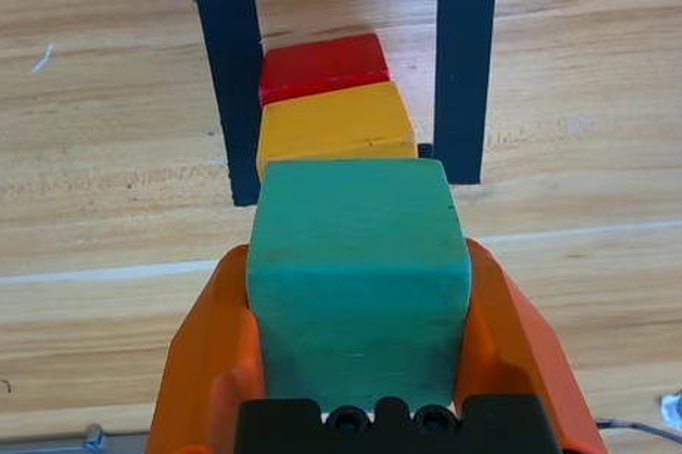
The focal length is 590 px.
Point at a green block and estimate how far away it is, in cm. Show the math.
Location: (358, 259)
Endpoints: (247, 287), (469, 282)
Apparent span = sqrt((469 - 247)^2 + (287 - 282)^2) = 222 px
Actual span ≈ 4.1 cm
Depth = focal length * actual span / apparent span = 590 * 4.1 / 222 = 10.9 cm
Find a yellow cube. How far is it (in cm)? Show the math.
Location: (355, 122)
Endpoints: (259, 138), (408, 118)
Apparent span = sqrt((408 - 259)^2 + (138 - 118)^2) = 150 px
Actual span ≈ 4.0 cm
Depth = focal length * actual span / apparent span = 590 * 4.0 / 150 = 15.7 cm
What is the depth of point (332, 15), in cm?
20.4
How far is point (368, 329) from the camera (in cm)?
11.4
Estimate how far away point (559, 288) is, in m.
0.276
